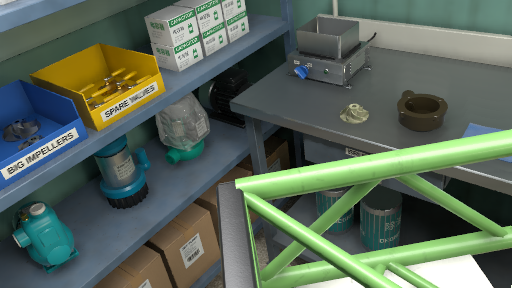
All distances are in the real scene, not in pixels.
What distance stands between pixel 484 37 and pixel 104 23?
1320mm

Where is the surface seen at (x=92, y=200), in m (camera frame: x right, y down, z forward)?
(-0.609, 0.210, 1.623)

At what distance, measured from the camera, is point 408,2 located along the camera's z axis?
5.067ft

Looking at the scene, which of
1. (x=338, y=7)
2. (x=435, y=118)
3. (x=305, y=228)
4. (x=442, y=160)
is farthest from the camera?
(x=338, y=7)

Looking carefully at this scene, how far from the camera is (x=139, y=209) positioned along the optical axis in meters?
1.55

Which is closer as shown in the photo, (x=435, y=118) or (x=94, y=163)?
(x=435, y=118)

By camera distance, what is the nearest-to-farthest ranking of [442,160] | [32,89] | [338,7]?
1. [442,160]
2. [32,89]
3. [338,7]

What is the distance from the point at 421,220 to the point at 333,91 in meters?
0.76

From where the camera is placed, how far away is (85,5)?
5.049 feet

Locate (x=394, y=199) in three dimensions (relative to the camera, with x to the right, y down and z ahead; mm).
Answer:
(509, 204, 1602)

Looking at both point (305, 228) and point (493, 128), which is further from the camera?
point (493, 128)

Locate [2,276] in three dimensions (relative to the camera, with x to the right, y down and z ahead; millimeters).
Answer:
(-797, 417, 1370)

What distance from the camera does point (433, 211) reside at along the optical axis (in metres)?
1.85

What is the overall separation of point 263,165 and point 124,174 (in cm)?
50.0

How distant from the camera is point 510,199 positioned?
1700mm

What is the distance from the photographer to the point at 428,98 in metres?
1.23

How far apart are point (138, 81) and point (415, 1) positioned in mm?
988

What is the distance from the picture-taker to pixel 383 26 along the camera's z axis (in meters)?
1.61

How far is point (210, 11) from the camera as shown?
1525 mm

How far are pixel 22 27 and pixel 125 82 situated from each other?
35.7 centimetres

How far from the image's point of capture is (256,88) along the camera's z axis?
5.034ft

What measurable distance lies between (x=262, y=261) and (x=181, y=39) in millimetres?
1065

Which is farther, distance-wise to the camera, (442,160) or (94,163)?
(94,163)
